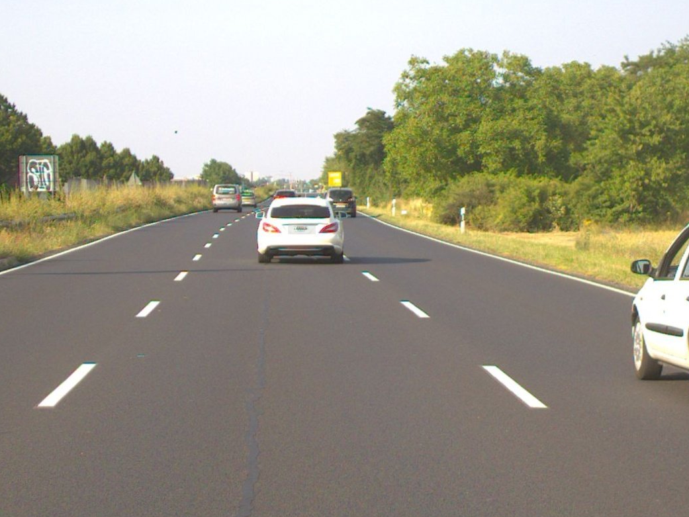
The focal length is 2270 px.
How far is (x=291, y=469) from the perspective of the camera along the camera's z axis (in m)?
12.6

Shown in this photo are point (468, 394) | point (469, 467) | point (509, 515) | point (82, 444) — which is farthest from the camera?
point (468, 394)

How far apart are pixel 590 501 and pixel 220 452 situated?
9.41 feet

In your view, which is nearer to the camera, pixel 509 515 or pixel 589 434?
pixel 509 515

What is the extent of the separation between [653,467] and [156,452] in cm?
295

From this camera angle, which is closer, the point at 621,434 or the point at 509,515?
the point at 509,515

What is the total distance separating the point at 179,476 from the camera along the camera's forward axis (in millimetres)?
12486

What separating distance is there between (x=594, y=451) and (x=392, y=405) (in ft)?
10.2

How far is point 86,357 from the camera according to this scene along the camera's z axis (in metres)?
21.1

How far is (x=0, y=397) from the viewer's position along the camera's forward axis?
675 inches

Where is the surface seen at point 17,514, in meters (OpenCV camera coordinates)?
(-1.58, 1.22, 10.93)

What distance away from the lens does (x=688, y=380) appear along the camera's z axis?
17750 mm

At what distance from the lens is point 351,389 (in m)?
17.9

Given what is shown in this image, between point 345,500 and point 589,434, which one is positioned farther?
point 589,434

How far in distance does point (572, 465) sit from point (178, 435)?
9.22ft

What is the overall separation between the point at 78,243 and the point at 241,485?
50816 mm

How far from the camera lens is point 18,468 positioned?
41.6 feet

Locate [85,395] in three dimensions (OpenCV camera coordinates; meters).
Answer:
(-1.97, 1.04, 17.22)

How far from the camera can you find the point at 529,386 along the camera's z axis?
718 inches

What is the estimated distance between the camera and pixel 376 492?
11.9m

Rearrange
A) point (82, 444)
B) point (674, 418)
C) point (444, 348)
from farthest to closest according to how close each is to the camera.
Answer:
point (444, 348) → point (674, 418) → point (82, 444)

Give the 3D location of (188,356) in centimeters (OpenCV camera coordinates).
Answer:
(-148, 92, 2140)

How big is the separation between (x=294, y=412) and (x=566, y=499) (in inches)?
172
